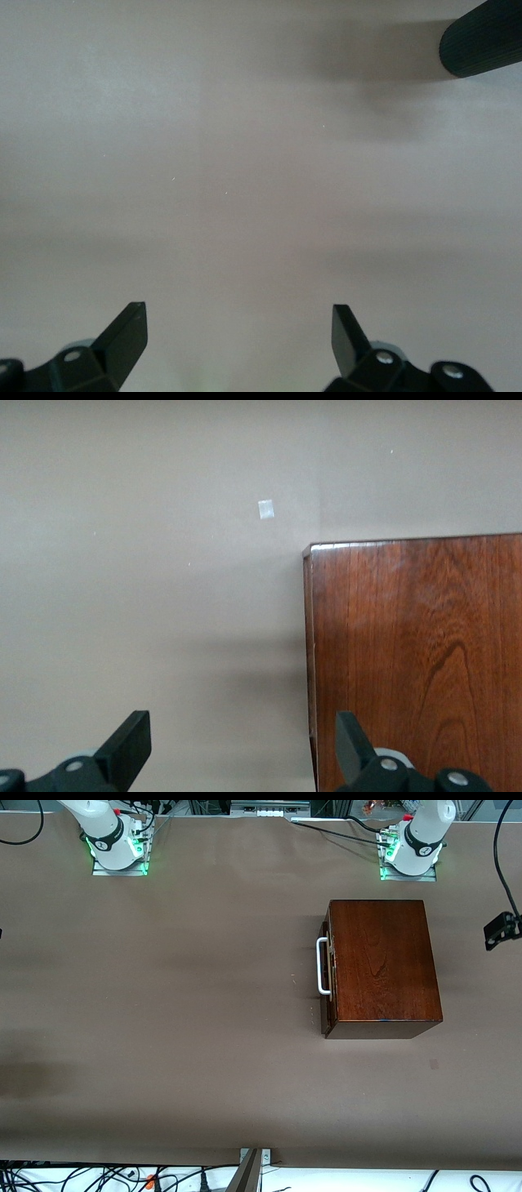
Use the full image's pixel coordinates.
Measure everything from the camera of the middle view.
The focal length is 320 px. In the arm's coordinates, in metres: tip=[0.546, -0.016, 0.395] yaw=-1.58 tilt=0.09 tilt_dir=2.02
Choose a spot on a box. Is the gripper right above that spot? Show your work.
Box: pixel (416, 661)
Going straight down, the gripper lands at: (276, 605)
Offset right in the image ≈ 0.164 m
Offset up in the image ≈ -0.033 m
Image right, in the arm's axes = (cos(yaw), sin(yaw)) = (cos(-1.58), sin(-1.58)) = (-0.009, -1.000)
Image up, in the arm's axes = (-sin(yaw), cos(yaw)) = (1.000, -0.009)
Move = offset right × image right + offset up × image up = 0.164 × (-0.009, -1.000) + (-0.033) × (1.000, -0.009) = (-0.034, -0.164) m
Goal = tip + move = (0.546, -0.016) + (-0.034, -0.164) = (0.512, -0.180) m
Length of the move = √((-0.034)² + (-0.164)²) = 0.167 m
Lined up (within 0.02 m)? 0.167 ≥ 0.02, so no
